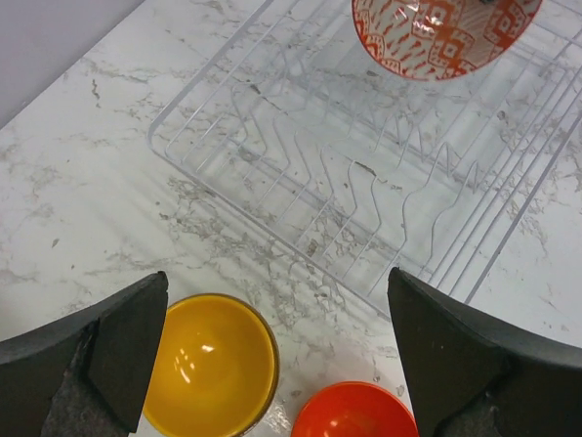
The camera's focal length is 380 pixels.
How far ahead of the fingertips, along the gripper's axis, is the patterned bowl at pixel 424,37? I need it in millimetres. Number only.
212
Distance from the jaw tips to the dish rack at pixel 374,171 along the approach axis? I need it in millimetres. Number only.
254
How far forward, along the gripper's axis, is the yellow-orange bowl at pixel 213,382 from the tips of the jaws? I need it in millimetres. Number only.
28
Please say whether the patterned bowl at pixel 424,37 lies to the right of the robot's hand.
Yes.
how far ahead along the gripper direction is the red-orange bowl at pixel 354,423
I need it in millimetres. Number only.
6
